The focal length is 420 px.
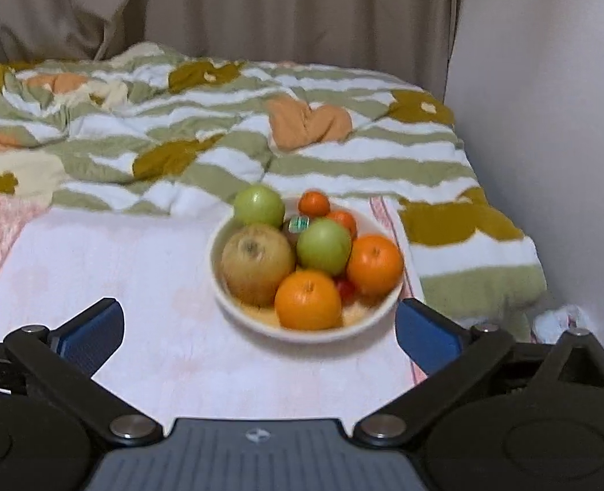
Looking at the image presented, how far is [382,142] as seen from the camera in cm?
99.3

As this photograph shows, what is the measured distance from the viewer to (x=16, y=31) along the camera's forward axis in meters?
1.13

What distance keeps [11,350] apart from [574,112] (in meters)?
0.97

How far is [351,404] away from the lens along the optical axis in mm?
352

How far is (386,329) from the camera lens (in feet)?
1.34

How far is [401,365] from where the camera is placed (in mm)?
382

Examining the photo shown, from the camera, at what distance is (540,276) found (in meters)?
0.61

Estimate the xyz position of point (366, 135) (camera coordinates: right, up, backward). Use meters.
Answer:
(0.161, 0.266, -1.016)

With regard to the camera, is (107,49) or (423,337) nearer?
(423,337)

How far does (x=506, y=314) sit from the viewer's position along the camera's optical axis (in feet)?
2.06

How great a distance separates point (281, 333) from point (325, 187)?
561 mm

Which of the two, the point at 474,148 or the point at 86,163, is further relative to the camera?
the point at 474,148

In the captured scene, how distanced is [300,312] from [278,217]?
0.381 feet

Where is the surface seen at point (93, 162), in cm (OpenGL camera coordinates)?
(-45.4, 17.6, -84.4)

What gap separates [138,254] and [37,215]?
186 mm

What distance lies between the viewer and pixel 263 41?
4.622ft

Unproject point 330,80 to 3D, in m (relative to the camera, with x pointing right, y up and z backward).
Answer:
(0.096, 0.507, -1.255)

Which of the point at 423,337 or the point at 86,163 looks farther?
the point at 86,163

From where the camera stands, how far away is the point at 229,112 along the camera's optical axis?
1.06 m

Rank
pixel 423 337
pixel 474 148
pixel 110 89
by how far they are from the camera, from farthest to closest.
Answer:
1. pixel 474 148
2. pixel 110 89
3. pixel 423 337

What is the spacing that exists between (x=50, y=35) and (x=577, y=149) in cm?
161.4

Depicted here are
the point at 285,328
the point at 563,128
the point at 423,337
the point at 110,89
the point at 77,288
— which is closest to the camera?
the point at 423,337

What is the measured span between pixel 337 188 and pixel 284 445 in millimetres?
841
